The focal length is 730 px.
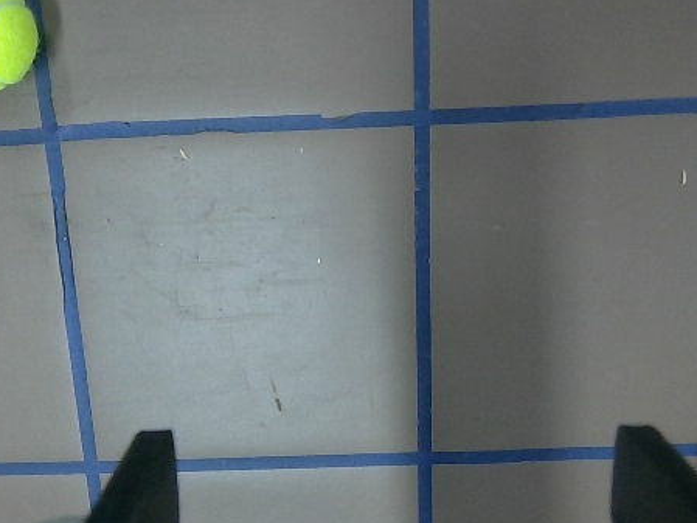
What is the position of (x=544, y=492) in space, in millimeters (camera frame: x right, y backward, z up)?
(139, -518, -165)

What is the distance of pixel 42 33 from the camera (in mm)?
449

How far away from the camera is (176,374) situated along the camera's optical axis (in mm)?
500

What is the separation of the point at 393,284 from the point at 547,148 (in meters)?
0.13

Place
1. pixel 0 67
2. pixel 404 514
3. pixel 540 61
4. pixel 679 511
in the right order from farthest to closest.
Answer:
pixel 404 514, pixel 540 61, pixel 0 67, pixel 679 511

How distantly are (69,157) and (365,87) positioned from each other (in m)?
0.20

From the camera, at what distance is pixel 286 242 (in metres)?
0.48

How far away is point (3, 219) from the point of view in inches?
18.75

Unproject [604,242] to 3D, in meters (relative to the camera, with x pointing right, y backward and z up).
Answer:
(0.167, -0.476, 0.012)

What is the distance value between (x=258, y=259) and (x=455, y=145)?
0.15m

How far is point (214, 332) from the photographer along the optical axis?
49.3 centimetres

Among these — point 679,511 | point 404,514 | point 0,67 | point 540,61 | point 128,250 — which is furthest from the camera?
point 404,514

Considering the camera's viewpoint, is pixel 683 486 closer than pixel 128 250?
Yes

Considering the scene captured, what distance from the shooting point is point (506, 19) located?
44.5 cm

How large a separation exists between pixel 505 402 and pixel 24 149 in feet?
1.19

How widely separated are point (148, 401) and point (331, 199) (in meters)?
0.19

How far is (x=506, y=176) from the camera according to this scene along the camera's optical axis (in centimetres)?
46.6

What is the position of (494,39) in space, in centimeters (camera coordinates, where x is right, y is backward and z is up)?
(9.0, -44.7, 13.6)

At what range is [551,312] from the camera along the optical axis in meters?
0.49

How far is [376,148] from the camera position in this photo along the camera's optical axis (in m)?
0.46

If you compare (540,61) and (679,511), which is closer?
(679,511)

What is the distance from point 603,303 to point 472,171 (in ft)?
0.41

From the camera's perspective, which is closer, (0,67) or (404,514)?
(0,67)
